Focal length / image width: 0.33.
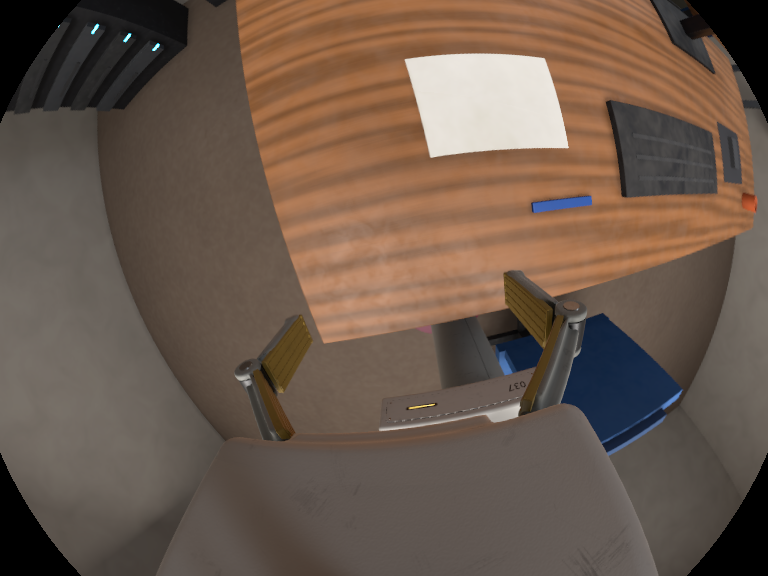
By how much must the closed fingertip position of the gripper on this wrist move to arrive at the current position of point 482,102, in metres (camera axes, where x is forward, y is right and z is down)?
(0.130, 0.143, -0.308)

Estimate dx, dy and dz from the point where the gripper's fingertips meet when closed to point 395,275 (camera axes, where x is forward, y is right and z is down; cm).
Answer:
(25.5, 0.7, -3.6)

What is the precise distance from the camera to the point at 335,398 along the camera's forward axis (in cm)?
156.5

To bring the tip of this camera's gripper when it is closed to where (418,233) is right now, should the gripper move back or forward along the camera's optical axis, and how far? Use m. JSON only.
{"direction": "forward", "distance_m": 0.225}

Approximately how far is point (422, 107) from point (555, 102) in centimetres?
24.5

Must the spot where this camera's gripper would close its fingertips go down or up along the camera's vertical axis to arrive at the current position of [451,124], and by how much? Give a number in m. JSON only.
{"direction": "up", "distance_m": 0.267}

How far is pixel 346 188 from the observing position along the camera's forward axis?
376mm

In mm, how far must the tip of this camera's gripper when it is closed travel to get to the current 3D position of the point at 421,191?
263

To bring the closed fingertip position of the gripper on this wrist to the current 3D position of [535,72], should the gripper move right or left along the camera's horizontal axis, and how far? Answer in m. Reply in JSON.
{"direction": "right", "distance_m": 0.248}

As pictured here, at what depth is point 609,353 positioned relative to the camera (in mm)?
571

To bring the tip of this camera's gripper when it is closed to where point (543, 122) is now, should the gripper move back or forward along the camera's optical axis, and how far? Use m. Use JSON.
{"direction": "forward", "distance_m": 0.128}

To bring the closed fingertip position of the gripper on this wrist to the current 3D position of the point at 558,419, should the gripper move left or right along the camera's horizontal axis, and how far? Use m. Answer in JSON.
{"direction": "right", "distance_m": 0.023}

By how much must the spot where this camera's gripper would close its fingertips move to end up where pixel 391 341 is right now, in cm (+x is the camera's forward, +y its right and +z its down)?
(118.2, 2.8, 27.7)

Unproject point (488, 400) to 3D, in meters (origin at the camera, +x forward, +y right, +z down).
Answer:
(0.372, 0.177, 0.191)

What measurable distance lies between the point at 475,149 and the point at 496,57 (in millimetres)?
187

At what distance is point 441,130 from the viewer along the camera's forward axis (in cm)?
32.8

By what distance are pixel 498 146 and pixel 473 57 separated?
166mm

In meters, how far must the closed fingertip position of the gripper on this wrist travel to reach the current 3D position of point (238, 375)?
0.112

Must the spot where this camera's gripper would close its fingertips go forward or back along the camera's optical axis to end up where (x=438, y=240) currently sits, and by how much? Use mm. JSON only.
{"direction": "forward", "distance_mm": 227}

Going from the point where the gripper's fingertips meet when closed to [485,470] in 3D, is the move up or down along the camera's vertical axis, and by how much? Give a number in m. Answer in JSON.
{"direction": "down", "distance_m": 0.018}
